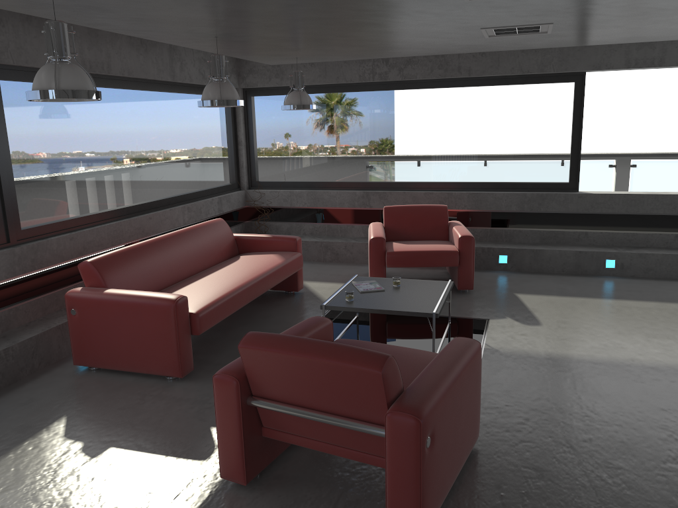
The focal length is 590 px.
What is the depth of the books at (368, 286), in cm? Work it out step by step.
Opposite edges: (354, 287), (382, 286)
Real size ≈ 25.5 cm
Size in pixels = √((382 − 354)² + (287 − 286)²) = 28 px
Distance from the camera = focal length × real size ÷ size in pixels = 590 × 25.5 ÷ 28 = 537.3 cm
